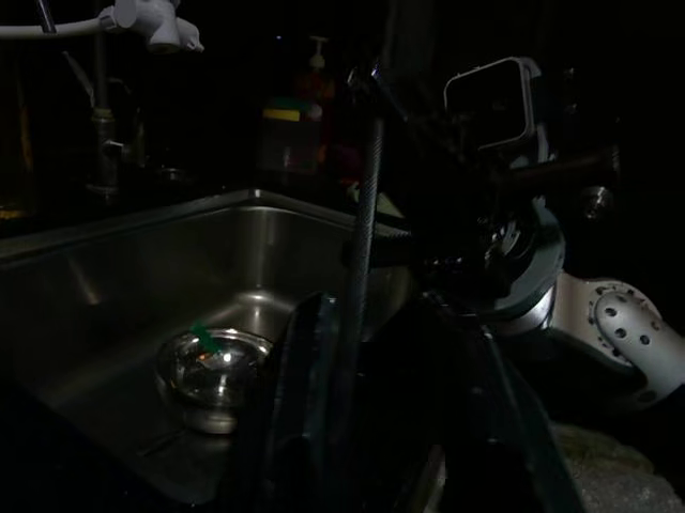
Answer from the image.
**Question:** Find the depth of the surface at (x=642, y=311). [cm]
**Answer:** 23.0 centimetres

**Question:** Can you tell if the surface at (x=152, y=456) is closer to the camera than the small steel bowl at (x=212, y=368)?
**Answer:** Yes

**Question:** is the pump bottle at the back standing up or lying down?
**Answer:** standing upright

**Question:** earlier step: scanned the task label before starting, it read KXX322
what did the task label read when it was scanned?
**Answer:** the task label read KXX322.

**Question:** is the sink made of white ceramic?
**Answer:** no, it's metal

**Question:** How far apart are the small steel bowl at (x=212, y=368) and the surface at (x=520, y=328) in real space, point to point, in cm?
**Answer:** 43.1 centimetres

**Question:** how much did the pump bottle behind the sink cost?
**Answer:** i can't tell its price from a photo.

